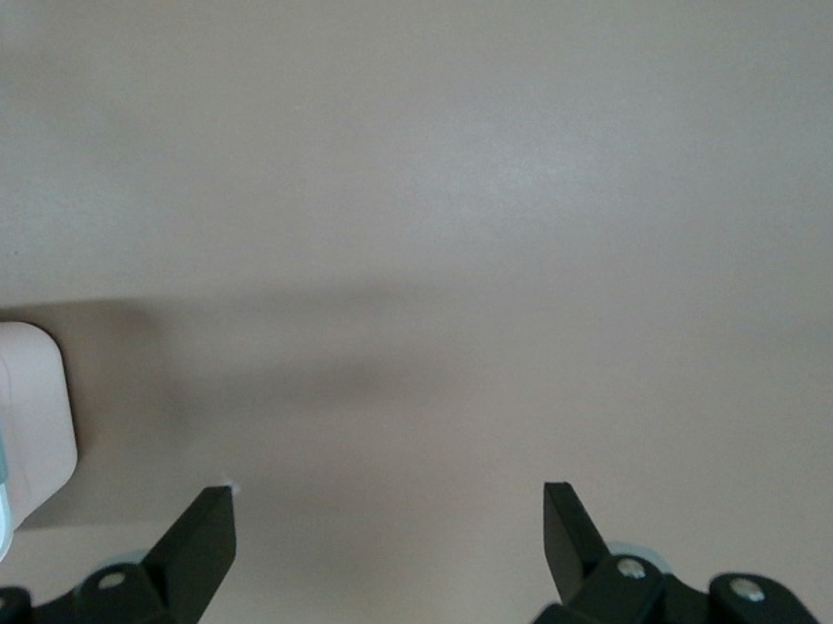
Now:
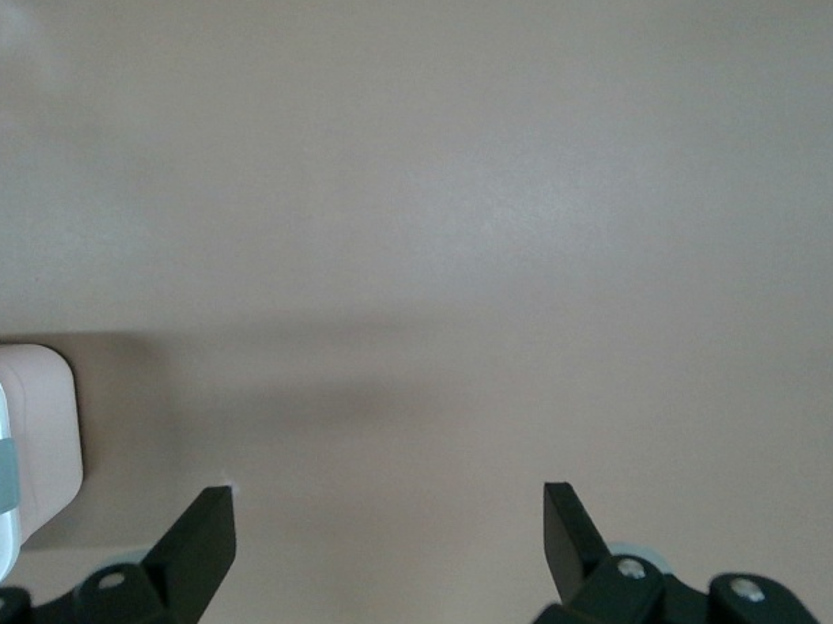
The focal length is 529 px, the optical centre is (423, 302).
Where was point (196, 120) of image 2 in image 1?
[178, 77]
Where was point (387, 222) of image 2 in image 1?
[386, 184]
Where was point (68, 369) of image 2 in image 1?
[55, 346]
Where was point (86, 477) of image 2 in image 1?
[81, 456]
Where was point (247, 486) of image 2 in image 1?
[247, 462]
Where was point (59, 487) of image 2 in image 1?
[52, 468]
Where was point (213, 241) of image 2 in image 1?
[201, 208]
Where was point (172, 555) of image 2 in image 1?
on the gripper
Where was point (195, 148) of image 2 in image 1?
[178, 108]
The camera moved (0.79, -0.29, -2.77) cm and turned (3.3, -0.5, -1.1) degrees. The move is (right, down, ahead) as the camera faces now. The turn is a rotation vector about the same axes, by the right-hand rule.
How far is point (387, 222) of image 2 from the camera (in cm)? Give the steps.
Same point in image 1: (386, 184)
Lens distortion: small
Without the rotation = (386, 184) rotated by (-3.3, 0.5, 1.1) degrees = (393, 215)
Parallax in y = 215 − 222 = -7 px, too small to triangulate
Estimated depth ≈ 58.5 cm
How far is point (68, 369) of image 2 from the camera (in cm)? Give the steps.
Same point in image 1: (55, 346)
Lens distortion: small
Without the rotation = (55, 346) rotated by (-3.3, 0.5, 1.1) degrees = (59, 369)
Parallax in x = 59 − 68 = -9 px, too small to triangulate
Estimated depth ≈ 59.7 cm
